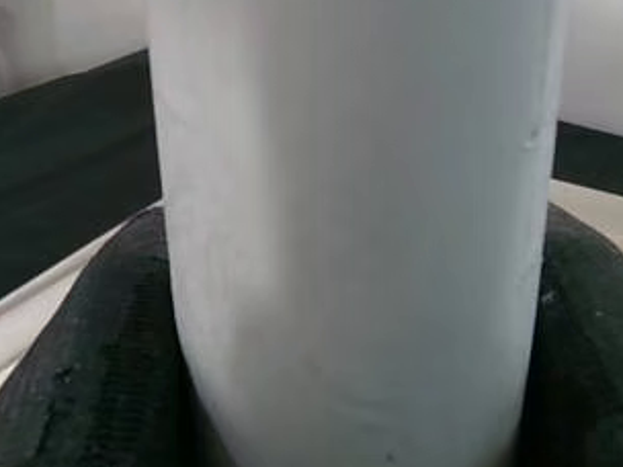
Q1. Is the leg at pixel (x=353, y=54) out past 3 centimetres from the camera? (yes/no)
A1. Yes

Q2. Could you estimate how far the spot at (x=617, y=207) is from the camera? Report lengths in cm. Tell me briefly.
A2. 57.2 centimetres or so.

Q3. Need depth of the spot at (x=365, y=21) from the camera. Report lengths in cm. Tell me briefly.
A3. Roughly 5.3 centimetres.

Q4. Find the depth of the spot at (x=7, y=386). Report lengths in cm. Answer in a sentence.
A4. The depth is 6.7 centimetres.

